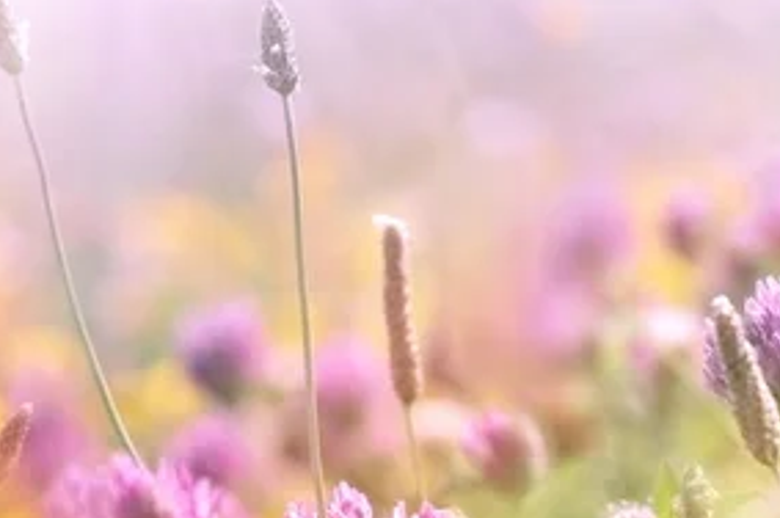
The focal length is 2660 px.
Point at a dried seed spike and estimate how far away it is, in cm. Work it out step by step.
Position in the image: (401, 315)
Edges: (387, 216), (409, 406)
Span in the image = √((409 - 387)² + (406 - 216)²) = 191 px
Physical span ≈ 3.4 cm
Depth = focal length × physical span / span in the image = 2660 × 3.4 / 191 = 47.4 cm
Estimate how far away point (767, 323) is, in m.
0.438
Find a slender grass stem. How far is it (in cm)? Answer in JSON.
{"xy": [310, 381], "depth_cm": 40.5}
